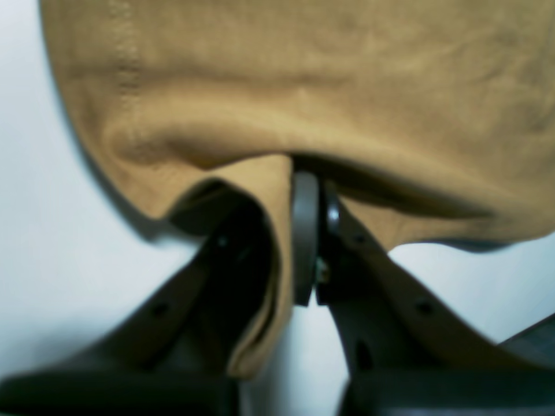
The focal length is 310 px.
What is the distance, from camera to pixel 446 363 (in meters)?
0.05

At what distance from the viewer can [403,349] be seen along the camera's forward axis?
0.194 ft

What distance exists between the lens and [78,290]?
0.10 m

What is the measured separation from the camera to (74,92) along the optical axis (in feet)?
0.31

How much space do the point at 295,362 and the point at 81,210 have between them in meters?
0.11

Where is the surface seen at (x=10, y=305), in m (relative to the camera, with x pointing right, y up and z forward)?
(-0.081, -0.030, 0.098)

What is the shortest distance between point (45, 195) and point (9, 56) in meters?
0.04

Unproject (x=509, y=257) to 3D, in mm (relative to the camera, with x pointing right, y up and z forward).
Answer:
(158, -34, 203)

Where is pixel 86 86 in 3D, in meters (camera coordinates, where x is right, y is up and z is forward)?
(-0.056, 0.035, 0.095)

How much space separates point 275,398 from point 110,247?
10.2 centimetres

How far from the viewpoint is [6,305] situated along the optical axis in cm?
9.8

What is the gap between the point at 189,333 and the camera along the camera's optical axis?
63 millimetres

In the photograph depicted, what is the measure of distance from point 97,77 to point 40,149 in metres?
0.03

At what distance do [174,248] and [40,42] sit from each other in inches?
2.76

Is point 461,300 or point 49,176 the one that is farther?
point 461,300

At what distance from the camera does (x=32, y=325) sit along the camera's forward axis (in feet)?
0.33

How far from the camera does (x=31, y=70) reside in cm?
8.9

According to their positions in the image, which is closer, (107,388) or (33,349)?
(107,388)

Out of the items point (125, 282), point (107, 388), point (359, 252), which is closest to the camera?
point (107, 388)

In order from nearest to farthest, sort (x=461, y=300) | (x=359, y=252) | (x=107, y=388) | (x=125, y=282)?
(x=107, y=388) → (x=359, y=252) → (x=125, y=282) → (x=461, y=300)

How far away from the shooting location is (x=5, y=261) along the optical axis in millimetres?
96

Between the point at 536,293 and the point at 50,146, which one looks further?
the point at 536,293
